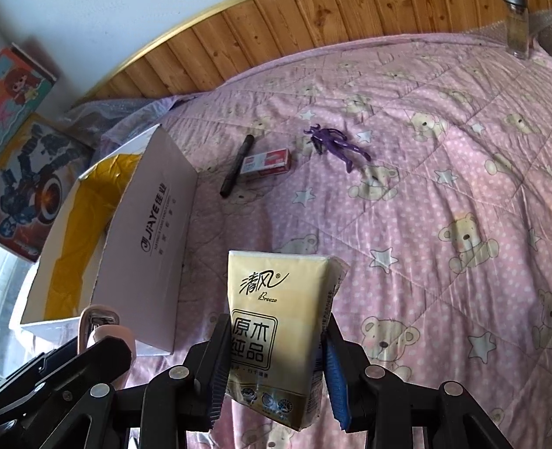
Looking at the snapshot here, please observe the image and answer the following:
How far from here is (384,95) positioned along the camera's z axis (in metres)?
0.396

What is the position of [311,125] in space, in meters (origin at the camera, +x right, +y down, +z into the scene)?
(0.056, -0.160, 0.416)

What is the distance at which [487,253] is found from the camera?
0.197m

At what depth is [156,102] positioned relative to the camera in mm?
734

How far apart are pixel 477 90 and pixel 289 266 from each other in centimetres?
48.1

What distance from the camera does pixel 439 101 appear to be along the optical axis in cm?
34.1

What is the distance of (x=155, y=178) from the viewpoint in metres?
0.325

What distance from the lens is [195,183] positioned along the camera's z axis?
43.5cm

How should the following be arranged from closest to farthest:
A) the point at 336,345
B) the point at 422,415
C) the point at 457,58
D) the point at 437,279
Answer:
1. the point at 422,415
2. the point at 336,345
3. the point at 437,279
4. the point at 457,58

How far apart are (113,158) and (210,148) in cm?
18.5

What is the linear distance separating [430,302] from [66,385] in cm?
25.7

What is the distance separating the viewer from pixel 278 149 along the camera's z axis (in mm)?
406

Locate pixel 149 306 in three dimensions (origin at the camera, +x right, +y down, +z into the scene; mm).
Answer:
(-137, 86, 259)

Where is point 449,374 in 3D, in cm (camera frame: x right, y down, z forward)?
(14.0, 11.5, 15.7)

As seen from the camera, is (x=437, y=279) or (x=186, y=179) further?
(x=186, y=179)

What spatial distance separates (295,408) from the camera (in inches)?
3.50

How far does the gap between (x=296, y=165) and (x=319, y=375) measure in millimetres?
303

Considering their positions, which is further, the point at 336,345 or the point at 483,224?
the point at 483,224

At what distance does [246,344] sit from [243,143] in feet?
1.262

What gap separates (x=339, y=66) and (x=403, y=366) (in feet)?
1.897

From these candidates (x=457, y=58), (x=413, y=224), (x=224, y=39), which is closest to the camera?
(x=413, y=224)

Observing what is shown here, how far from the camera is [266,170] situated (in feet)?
1.206
